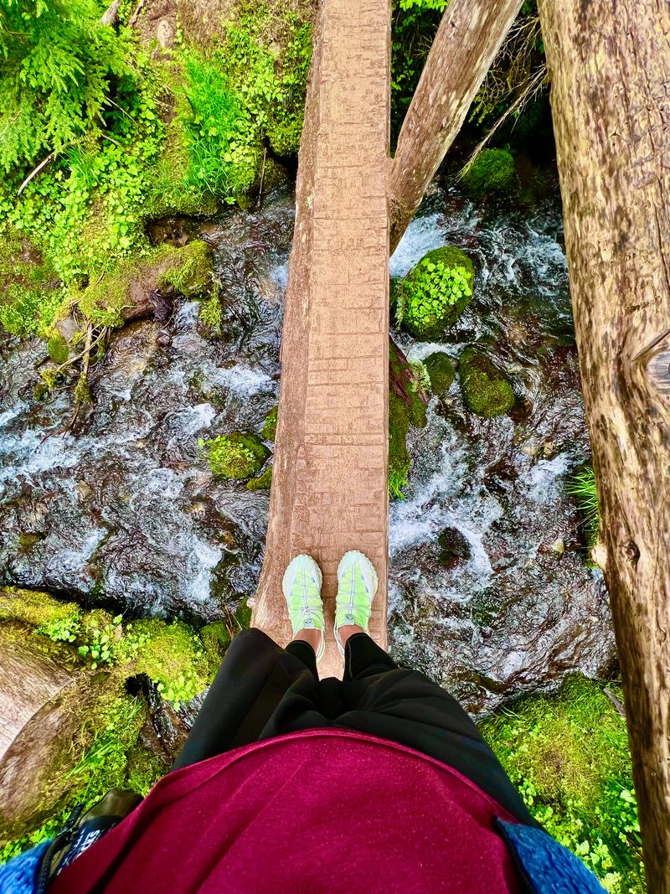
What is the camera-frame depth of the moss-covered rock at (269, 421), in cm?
402.0
